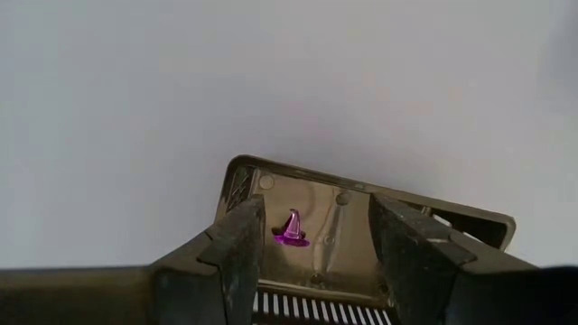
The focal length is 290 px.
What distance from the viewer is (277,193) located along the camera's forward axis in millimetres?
186

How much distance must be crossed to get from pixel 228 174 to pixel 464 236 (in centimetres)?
9.0

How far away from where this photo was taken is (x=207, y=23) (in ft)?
0.54

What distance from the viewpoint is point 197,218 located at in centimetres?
18.6

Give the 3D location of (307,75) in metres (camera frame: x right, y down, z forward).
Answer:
(0.012, -0.054, 0.177)

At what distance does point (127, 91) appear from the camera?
0.17 meters

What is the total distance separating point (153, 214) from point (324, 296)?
12.7cm

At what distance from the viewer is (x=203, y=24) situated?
164mm

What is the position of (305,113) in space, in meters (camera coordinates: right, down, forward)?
(0.011, -0.031, 0.182)

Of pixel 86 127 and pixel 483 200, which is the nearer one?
pixel 86 127

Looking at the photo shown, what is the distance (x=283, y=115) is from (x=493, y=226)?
0.437ft

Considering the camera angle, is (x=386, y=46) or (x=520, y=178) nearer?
(x=386, y=46)

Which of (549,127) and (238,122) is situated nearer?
(238,122)

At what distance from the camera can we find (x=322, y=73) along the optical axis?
0.18 meters

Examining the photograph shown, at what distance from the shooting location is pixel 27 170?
0.17 m

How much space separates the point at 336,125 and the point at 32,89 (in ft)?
0.57

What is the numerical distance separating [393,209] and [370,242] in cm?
12.2

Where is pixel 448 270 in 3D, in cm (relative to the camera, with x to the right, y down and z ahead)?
(3.4, 2.2, 6.1)

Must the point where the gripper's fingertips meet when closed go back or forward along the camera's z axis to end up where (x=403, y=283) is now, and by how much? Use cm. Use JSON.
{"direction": "back", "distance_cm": 2.8}

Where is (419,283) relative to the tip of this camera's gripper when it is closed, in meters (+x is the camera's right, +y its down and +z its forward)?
(0.022, 0.011, -0.036)

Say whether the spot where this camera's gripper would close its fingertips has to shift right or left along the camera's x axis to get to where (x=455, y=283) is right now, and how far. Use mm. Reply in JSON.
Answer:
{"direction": "right", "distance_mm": 24}

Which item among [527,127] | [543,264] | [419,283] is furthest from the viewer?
[543,264]

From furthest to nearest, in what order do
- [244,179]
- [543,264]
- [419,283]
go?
1. [543,264]
2. [244,179]
3. [419,283]

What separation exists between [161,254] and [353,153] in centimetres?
14.0

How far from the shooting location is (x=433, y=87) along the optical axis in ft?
0.62

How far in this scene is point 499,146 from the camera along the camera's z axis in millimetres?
203

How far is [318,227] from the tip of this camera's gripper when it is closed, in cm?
8.9
